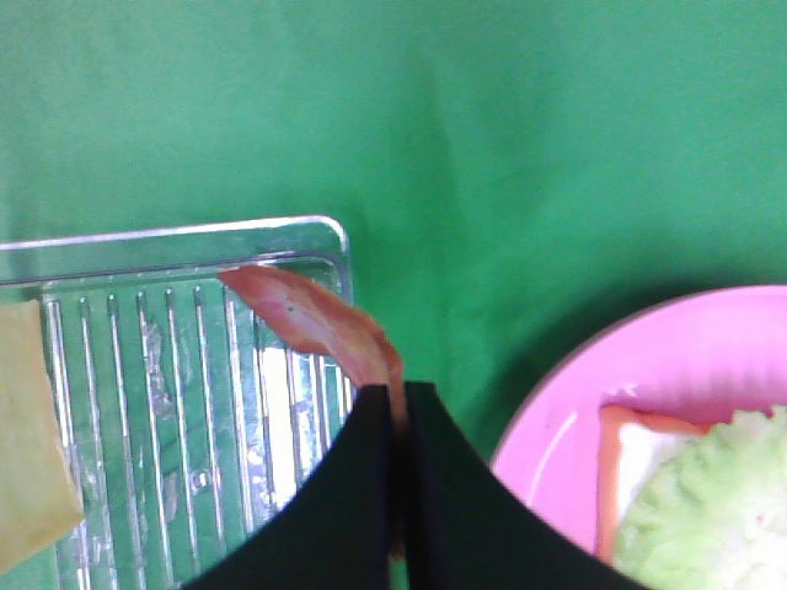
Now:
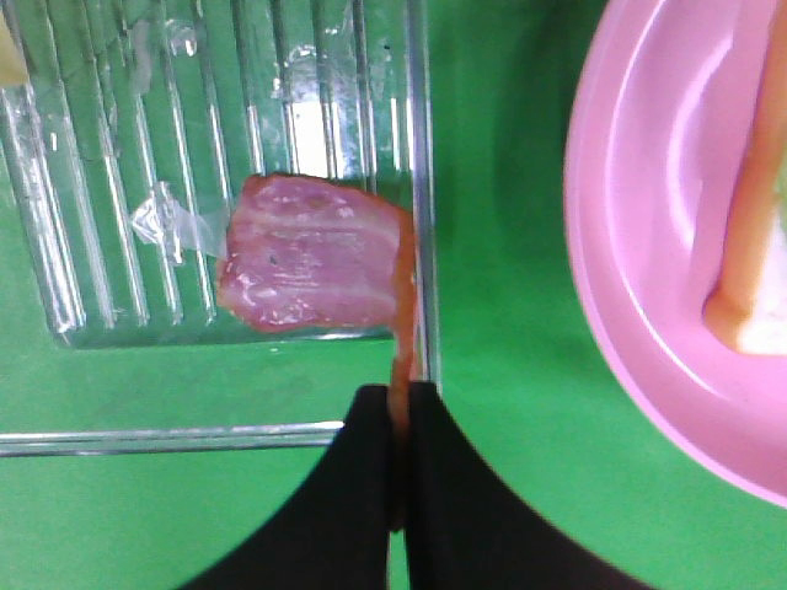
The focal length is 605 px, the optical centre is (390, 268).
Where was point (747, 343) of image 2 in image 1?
out of view
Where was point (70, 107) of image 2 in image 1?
[112, 530]
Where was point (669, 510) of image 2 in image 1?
out of view
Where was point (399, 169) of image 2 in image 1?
hidden
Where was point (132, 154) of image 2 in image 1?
[156, 562]
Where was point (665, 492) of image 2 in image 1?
out of view
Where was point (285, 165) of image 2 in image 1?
hidden
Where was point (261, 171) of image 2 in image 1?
hidden
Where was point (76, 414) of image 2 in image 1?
out of view
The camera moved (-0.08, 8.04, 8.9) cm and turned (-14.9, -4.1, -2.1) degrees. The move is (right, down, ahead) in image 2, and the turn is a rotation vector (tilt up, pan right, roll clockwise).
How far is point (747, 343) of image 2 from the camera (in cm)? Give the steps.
Same point in image 1: out of view, so can't triangulate
Depth by eye ≈ 17.0 cm
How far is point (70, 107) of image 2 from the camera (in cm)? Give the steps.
Same point in image 1: (112, 530)
Lens distortion: small
Corrected for the turn = (112, 530) rotated by (14.9, 4.1, 2.1) degrees = (174, 346)
Shift in y = 346 - 107 = 239 px
Pixels from centre = 346 - 268 = 78 px
Depth = (focal length * move down - pixels from centre * move ahead) / shift = (605 * 8.04 - 78 * 8.9) / 239 = (4864.2 - 694.2) / 239 = 4170 / 239 = 17.4 cm
